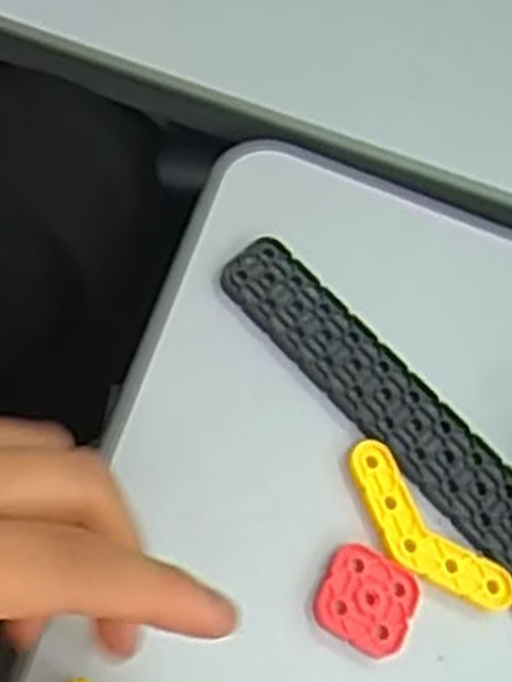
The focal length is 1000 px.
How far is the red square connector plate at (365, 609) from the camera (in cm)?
28.0
